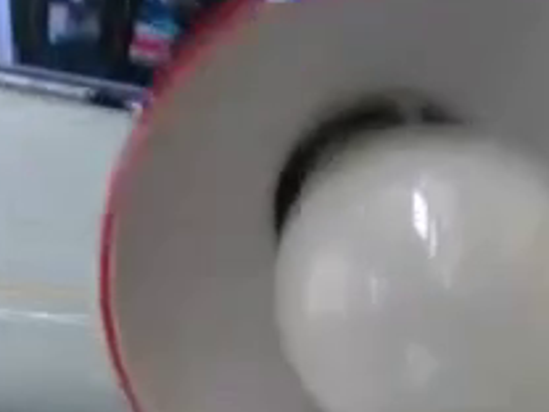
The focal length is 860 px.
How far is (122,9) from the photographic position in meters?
1.118

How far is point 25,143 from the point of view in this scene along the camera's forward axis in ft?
9.190

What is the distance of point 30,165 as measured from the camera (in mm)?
2818

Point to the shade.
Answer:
[207, 125]

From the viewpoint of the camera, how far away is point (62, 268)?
9.562 ft

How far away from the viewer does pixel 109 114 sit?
2.805 m

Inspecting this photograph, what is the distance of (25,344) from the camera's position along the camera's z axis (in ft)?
9.897

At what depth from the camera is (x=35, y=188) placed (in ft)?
9.309

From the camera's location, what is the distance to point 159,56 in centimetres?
123.9

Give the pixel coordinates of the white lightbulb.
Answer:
[431,283]

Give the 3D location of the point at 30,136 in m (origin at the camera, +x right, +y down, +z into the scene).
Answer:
(-0.786, -0.219, 2.799)
